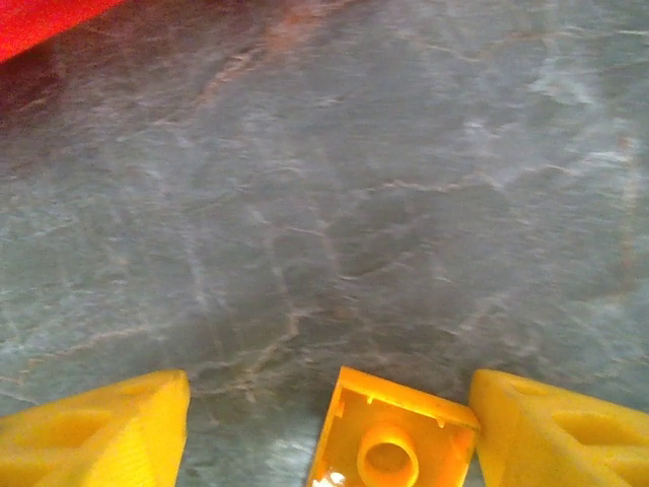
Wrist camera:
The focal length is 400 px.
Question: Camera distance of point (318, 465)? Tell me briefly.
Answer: The picture puts point (318, 465) at a depth of 0.095 meters.

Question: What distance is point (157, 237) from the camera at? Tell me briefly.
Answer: Looking through the camera, point (157, 237) is about 0.105 meters away.

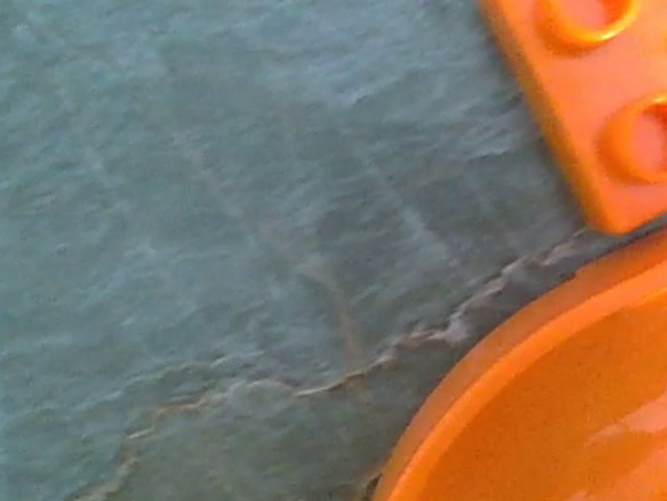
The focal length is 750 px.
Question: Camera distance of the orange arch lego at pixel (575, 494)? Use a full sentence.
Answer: The picture puts the orange arch lego at pixel (575, 494) at a depth of 0.077 meters.

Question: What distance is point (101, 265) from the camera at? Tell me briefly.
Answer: Looking through the camera, point (101, 265) is about 0.093 meters away.

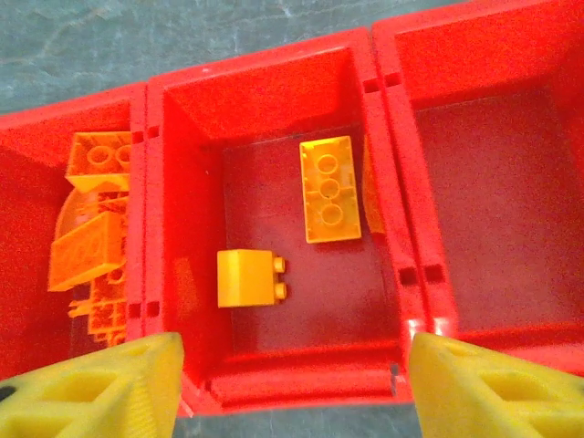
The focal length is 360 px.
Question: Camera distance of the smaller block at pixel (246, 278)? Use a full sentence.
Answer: The picture puts the smaller block at pixel (246, 278) at a depth of 0.203 meters.

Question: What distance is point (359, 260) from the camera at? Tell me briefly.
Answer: Looking through the camera, point (359, 260) is about 0.221 meters away.

